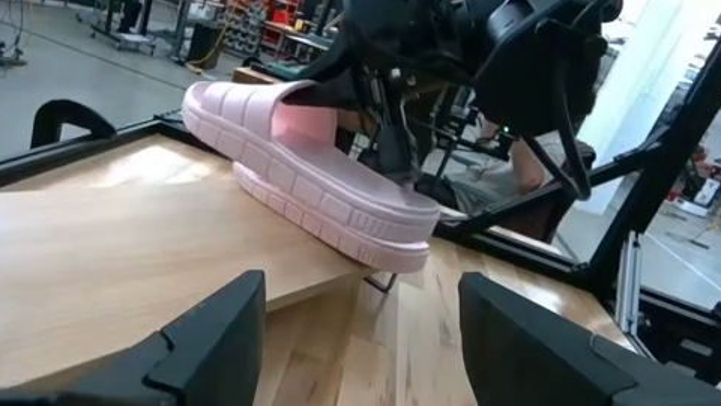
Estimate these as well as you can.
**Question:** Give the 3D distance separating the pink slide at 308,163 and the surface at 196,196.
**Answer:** roughly 13.9 cm

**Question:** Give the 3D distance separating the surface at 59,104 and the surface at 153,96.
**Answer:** roughly 337.1 cm

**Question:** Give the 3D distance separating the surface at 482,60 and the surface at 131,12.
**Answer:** roughly 501.3 cm

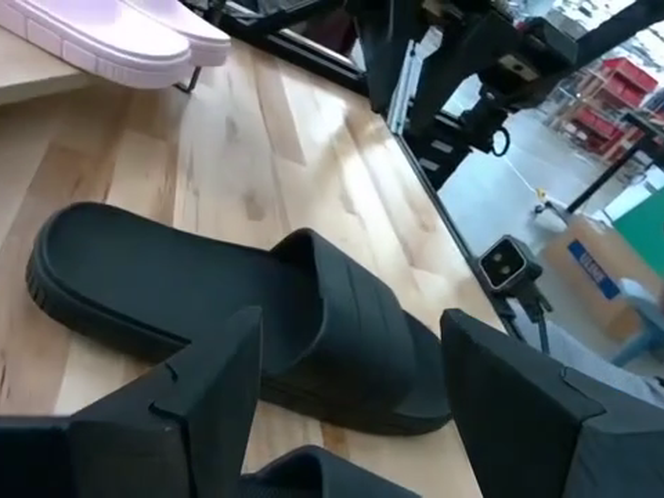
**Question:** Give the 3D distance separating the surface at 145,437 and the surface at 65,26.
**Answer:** roughly 32.8 cm

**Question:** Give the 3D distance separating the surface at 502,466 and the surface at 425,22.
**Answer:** roughly 27.3 cm

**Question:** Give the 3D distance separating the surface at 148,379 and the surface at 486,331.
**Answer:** roughly 6.3 cm

